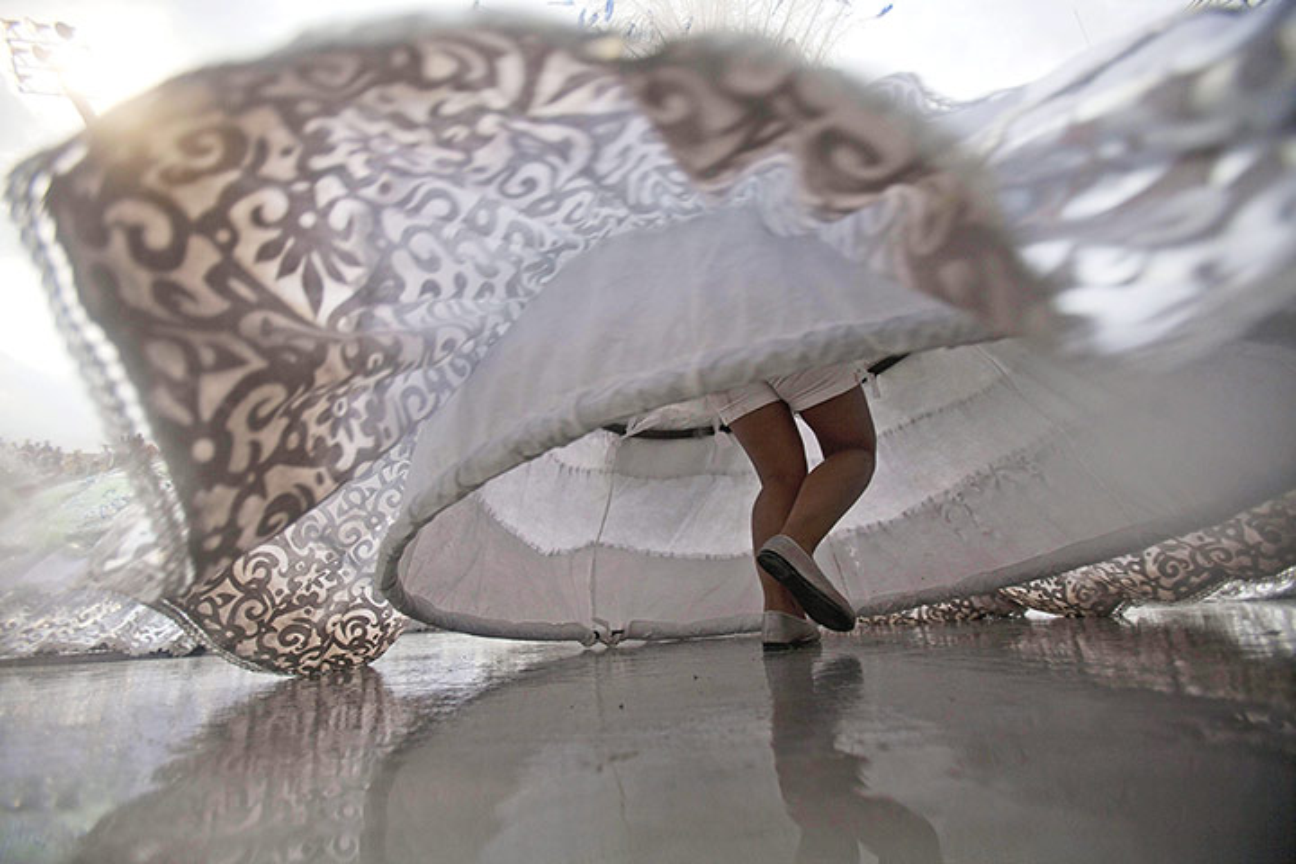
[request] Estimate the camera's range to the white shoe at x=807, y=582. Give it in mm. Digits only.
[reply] 1746
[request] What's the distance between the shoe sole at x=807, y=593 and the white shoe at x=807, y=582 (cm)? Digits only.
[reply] 3.7
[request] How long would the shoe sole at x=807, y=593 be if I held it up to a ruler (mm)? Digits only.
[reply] 227
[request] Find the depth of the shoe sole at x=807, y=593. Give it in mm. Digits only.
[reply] 1773
